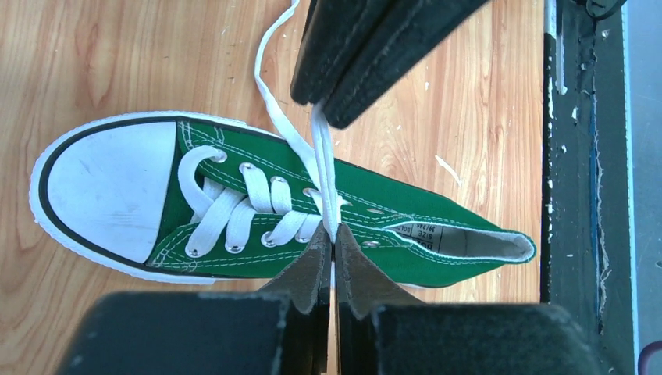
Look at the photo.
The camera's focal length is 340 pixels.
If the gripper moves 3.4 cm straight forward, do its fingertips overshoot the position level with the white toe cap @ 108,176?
yes
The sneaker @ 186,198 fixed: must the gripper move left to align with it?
yes
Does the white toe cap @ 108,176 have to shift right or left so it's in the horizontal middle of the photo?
right
